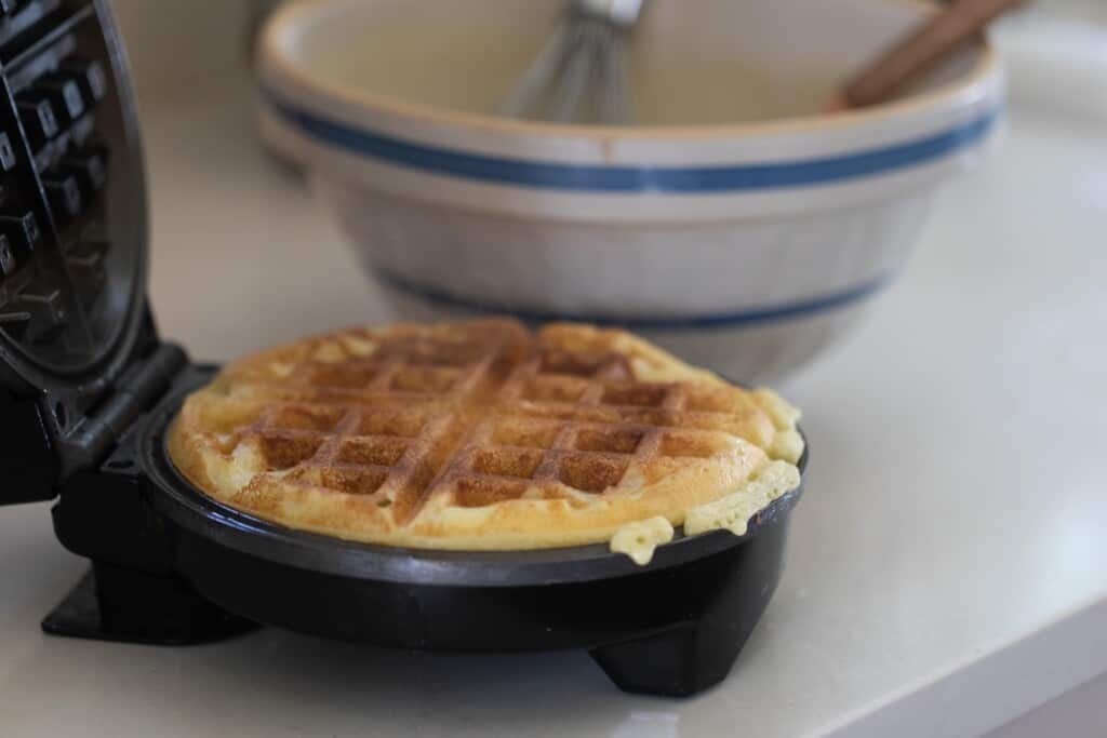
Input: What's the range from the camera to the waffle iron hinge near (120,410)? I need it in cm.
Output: 68.7 centimetres
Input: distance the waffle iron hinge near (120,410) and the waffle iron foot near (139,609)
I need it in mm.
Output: 64 millimetres
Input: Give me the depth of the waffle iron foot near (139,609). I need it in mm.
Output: 675 millimetres
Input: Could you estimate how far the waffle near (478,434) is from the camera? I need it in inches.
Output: 26.4 inches
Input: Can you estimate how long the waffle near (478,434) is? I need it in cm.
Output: 19.5 centimetres
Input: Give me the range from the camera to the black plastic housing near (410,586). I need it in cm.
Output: 60.4 centimetres
